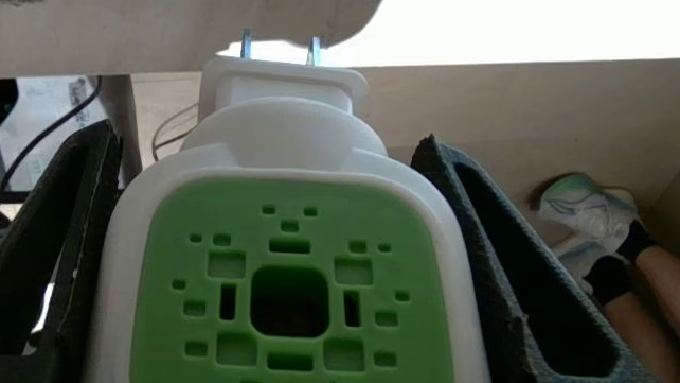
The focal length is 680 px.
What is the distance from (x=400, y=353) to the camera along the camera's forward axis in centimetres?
8.0

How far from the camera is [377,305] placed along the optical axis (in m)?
0.083

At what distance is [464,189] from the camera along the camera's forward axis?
10.9cm

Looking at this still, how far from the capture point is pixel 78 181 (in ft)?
0.344

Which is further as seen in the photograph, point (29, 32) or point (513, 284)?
point (29, 32)

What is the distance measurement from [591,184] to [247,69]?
133.4 centimetres

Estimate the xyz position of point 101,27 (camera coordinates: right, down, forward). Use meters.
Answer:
(-0.059, -0.041, 0.161)

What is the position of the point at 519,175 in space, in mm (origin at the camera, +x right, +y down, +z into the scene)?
(319, -30, 1326)

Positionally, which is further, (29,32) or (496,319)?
(29,32)

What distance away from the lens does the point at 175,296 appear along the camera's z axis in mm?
78

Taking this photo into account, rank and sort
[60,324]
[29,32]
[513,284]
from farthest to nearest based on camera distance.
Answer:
[29,32] > [513,284] > [60,324]

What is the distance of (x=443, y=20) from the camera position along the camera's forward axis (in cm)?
19.8

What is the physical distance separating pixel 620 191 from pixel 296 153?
56.03 inches

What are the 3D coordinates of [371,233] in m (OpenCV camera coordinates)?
(0.004, 0.005, 0.088)

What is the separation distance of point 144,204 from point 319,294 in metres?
0.025

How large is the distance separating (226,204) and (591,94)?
3.994 ft

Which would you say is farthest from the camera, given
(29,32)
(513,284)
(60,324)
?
(29,32)

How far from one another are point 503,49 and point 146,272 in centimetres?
16.3

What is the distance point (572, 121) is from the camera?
4.112 feet

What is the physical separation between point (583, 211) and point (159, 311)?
1355 millimetres

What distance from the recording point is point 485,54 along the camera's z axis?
0.216 m

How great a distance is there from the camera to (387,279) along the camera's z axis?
0.278 feet
